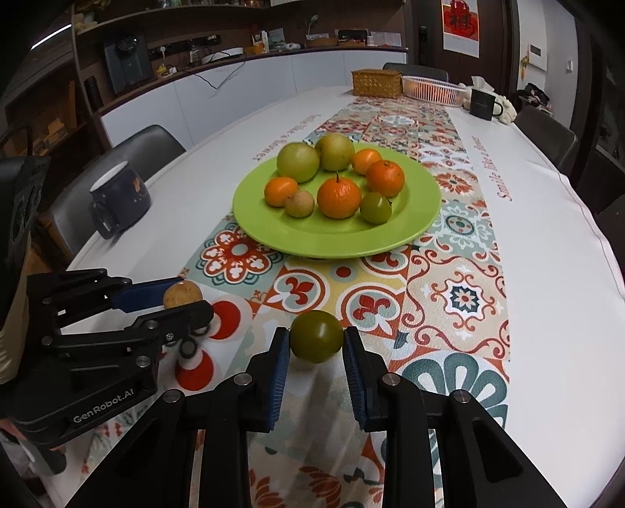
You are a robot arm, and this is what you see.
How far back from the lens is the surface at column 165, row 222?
0.268m from the camera.
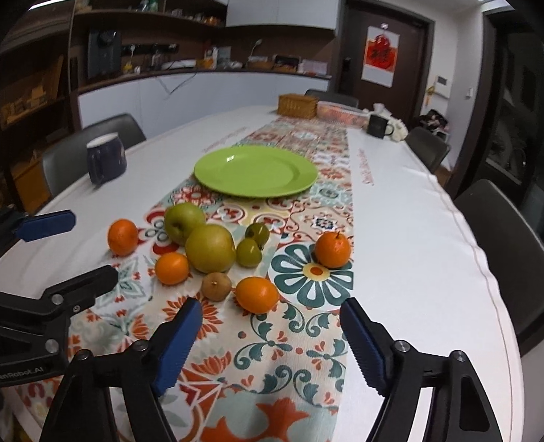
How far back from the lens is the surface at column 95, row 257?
0.213m from the camera.
